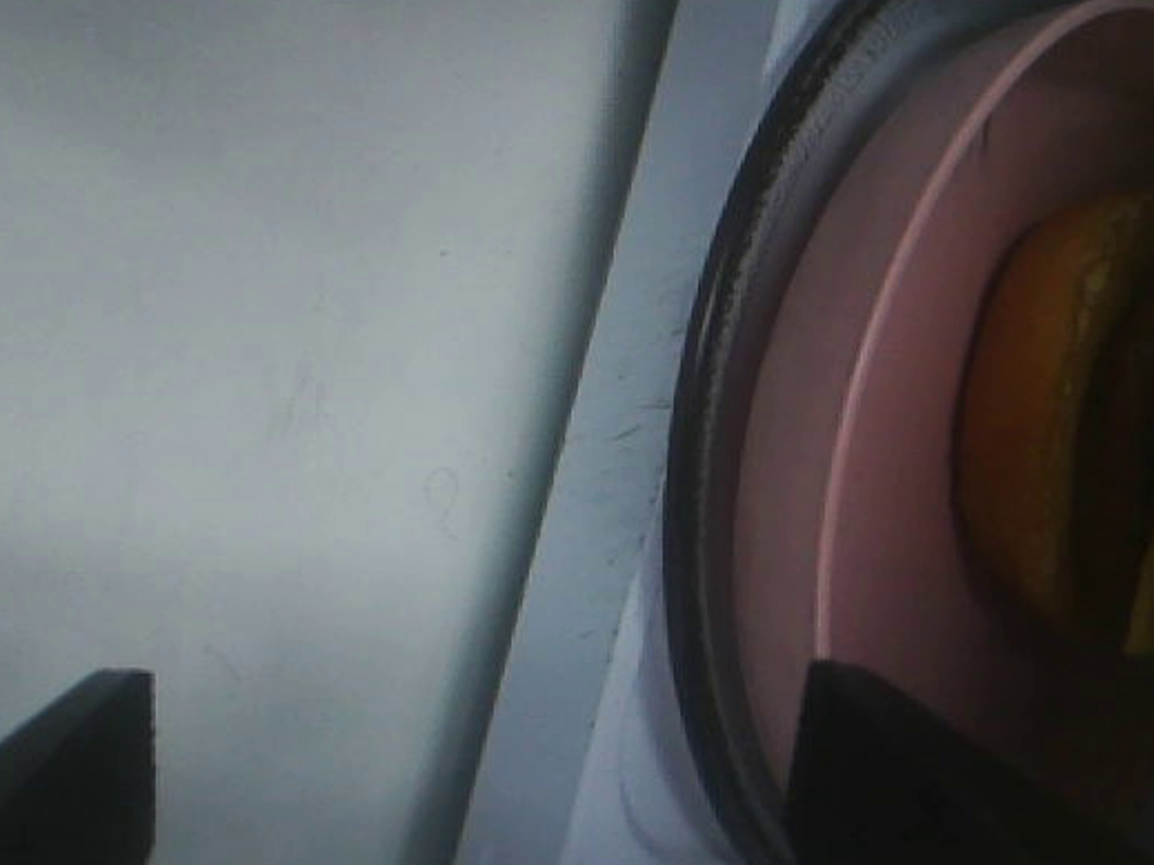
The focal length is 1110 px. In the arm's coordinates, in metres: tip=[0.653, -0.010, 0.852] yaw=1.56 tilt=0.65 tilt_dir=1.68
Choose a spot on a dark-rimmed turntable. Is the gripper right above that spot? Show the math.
Dark-rimmed turntable: at (712, 545)
Going straight down, the gripper lands at: (121, 501)
Error right in the image ≈ 0.088 m
Error up in the image ≈ -0.009 m
Image right, in the arm's axes = (cos(yaw), sin(yaw)) = (cos(1.56), sin(1.56)) = (0.011, 1.000)
Image up, in the arm's axes = (-sin(yaw), cos(yaw)) = (-1.000, 0.011)
Move = error right × image right + error up × image up = 0.088 × (0.011, 1.000) + (-0.009) × (-1.000, 0.011) = (0.010, 0.088) m
New position = tip + move = (0.653, -0.010) + (0.010, 0.088) = (0.663, 0.078) m
Length of the move = √(0.010² + 0.088²) = 0.089 m
Lined up (within 0.02 m)? 0.089 ≥ 0.02, so no
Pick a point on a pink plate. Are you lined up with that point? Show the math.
Pink plate: at (877, 412)
Going straight down, the gripper lands at: (121, 501)
Error right in the image ≈ 0.149 m
Error up in the image ≈ 0.007 m
Image right, in the arm's axes = (cos(yaw), sin(yaw)) = (cos(1.56), sin(1.56)) = (0.011, 1.000)
Image up, in the arm's axes = (-sin(yaw), cos(yaw)) = (-1.000, 0.011)
Move = error right × image right + error up × image up = 0.149 × (0.011, 1.000) + 0.007 × (-1.000, 0.011) = (-0.005, 0.149) m
New position = tip + move = (0.653, -0.010) + (-0.005, 0.149) = (0.648, 0.139) m
Length of the move = √((-0.005)² + 0.149²) = 0.149 m
Lined up (within 0.02 m)? 0.149 ≥ 0.02, so no
